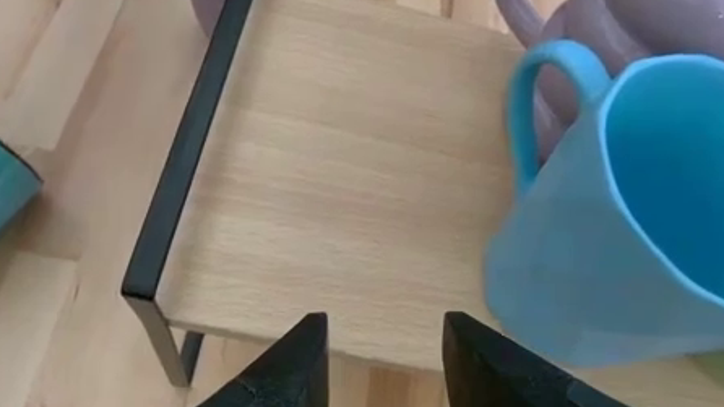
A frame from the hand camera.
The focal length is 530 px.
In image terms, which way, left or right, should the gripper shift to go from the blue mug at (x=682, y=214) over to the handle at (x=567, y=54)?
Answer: left
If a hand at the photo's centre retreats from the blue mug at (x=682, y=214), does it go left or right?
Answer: left
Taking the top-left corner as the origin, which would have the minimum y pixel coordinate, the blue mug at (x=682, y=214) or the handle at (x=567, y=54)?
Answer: the handle
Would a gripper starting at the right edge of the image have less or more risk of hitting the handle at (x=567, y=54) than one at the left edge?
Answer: more
